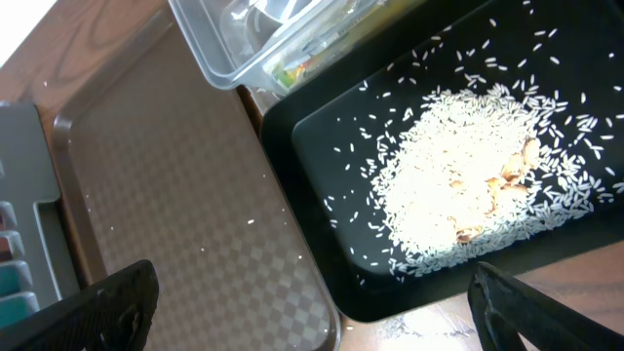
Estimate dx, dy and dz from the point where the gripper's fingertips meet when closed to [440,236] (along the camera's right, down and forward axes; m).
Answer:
(0.102, 0.013, 0.150)

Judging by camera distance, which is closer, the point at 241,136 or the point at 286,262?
the point at 286,262

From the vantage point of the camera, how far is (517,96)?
0.224 m

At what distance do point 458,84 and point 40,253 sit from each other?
51.2 cm

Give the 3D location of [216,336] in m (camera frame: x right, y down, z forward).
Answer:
(-0.097, 0.172, 0.332)

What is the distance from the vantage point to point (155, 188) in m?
0.369

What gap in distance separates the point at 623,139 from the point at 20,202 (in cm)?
61.4

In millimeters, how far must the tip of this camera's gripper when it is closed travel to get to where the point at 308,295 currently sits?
210

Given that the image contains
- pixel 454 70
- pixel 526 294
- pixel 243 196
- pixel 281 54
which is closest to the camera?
pixel 526 294

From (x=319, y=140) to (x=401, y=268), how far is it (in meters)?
0.129

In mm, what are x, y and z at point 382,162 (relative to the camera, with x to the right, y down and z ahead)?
(61, -10, 264)

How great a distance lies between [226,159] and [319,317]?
0.178 m

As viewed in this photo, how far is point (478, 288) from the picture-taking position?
8.8 cm

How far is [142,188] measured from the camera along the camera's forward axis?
0.378 meters

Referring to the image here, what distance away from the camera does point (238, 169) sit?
322 millimetres

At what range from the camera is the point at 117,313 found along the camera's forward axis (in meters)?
0.079

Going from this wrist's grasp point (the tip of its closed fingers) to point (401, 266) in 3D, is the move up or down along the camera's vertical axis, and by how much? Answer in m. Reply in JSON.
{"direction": "down", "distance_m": 0.041}

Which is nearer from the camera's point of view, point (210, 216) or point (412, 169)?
point (412, 169)

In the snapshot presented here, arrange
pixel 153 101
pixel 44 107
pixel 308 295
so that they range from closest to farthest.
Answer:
pixel 308 295 → pixel 153 101 → pixel 44 107

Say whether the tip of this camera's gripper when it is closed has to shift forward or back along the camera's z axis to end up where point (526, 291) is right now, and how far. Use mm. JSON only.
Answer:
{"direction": "back", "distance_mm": 22}

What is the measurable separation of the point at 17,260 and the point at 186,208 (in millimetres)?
228

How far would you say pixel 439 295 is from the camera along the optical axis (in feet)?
0.721

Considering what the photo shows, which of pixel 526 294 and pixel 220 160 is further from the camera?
pixel 220 160

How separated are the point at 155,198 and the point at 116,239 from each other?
88mm

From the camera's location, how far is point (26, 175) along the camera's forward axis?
425mm

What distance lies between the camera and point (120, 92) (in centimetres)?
39.5

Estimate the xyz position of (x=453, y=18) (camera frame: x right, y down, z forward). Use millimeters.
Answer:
(110, -118, 237)
